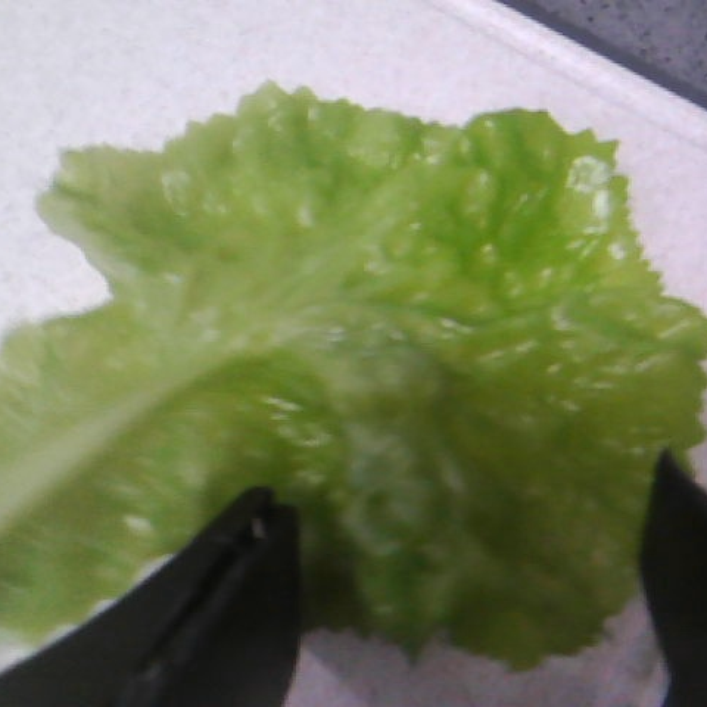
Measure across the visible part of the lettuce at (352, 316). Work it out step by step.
True size ≈ 10.7 cm
Endpoints: (332, 624), (366, 110)
Size in the image = √((366 − 332)² + (624 − 110)²) = 515 px
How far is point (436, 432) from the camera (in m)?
0.120
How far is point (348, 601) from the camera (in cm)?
12.0
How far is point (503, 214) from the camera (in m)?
0.142
